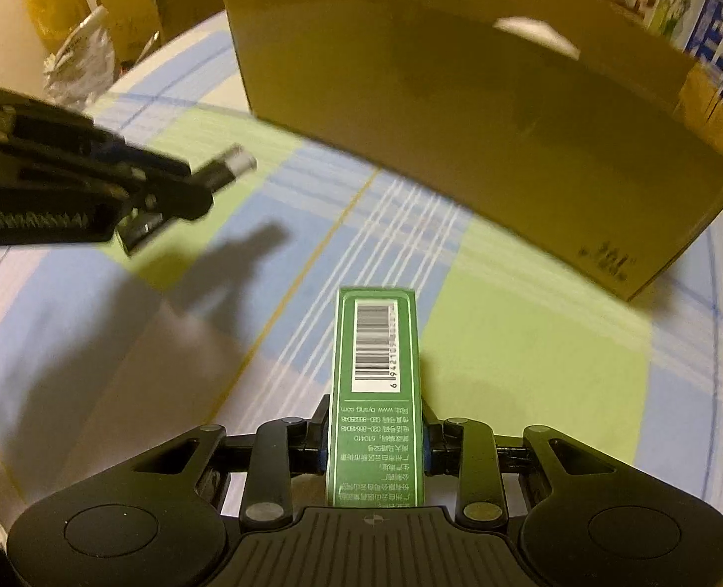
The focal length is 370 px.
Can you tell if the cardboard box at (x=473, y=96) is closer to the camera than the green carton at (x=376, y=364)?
no
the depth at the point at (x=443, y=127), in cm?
approx. 20 cm
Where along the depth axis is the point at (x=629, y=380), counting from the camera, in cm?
approx. 18 cm
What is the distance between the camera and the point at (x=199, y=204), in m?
approx. 0.16 m
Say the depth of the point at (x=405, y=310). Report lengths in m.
approx. 0.12 m
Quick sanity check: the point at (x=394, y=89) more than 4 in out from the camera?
yes
